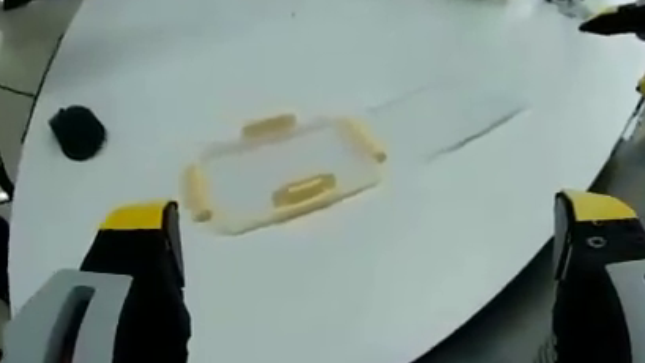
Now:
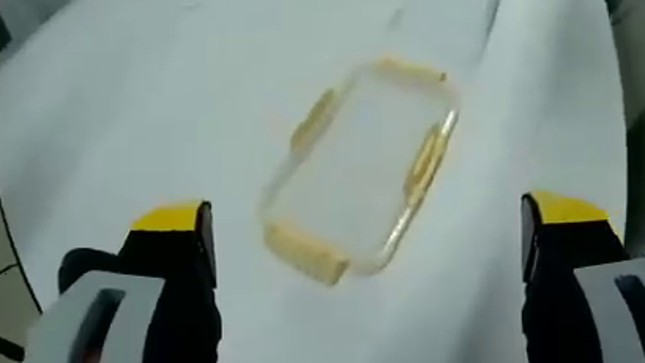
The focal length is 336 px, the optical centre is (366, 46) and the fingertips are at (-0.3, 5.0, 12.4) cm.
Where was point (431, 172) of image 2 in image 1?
[310, 206]
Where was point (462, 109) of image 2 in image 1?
[376, 187]
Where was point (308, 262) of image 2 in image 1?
[193, 198]
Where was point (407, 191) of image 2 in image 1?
[276, 201]
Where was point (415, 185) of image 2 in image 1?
[286, 202]
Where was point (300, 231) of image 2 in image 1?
[203, 179]
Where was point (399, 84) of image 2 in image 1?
[345, 145]
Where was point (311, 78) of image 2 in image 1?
[302, 103]
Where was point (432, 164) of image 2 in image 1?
[314, 202]
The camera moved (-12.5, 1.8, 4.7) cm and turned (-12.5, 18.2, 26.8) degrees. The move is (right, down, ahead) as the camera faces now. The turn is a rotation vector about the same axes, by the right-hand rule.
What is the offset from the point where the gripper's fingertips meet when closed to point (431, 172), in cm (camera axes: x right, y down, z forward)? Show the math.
Match in image 1: (310, 206)
Lens distortion: noticeable, but triangulation still works here
With the camera's turn undone = (310, 206) rotated by (12.5, -18.2, -26.8) degrees = (269, 165)
Disparity in x = 269 - 431 = -162 px
Pixels from centre = 269 - 366 = -97 px
Depth = (focal length * move right - pixels from centre * move ahead) / disparity = (336 * (-12.5) - (-97) * 4.7) / (-162) = (-4200 - (-455.9)) / (-162) = -3744.1 / (-162) = 23.1 cm
Right of the camera ≈ 4.8 cm
Down from the camera ≈ 9.3 cm
Offset = (right, down, depth) - fingertips = (4.8, 9.3, 23.1) - (-0.3, 5.0, 12.4) = (5.1, 4.3, 10.7) cm
If I closed now, would that point be between the fingertips? no
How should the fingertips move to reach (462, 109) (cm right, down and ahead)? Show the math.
Match in image 1: (376, 187)
Lens distortion: small
With the camera's turn undone = (376, 187) rotated by (12.5, -18.2, -26.8) degrees = (317, 116)
Disparity in x = 317 - 462 = -145 px
Pixels from centre = 317 - 366 = -49 px
Depth = (focal length * move right - pixels from centre * move ahead) / disparity = (336 * (-12.5) - (-49) * 4.7) / (-145) = (-4200 - (-230.3)) / (-145) = -3969.7 / (-145) = 27.4 cm
Right of the camera ≈ 8.2 cm
Down from the camera ≈ 5.4 cm
Offset = (right, down, depth) - fingertips = (8.2, 5.4, 27.4) - (-0.3, 5.0, 12.4) = (8.5, 0.4, 15.0) cm
If I closed now, would that point be between the fingertips? no
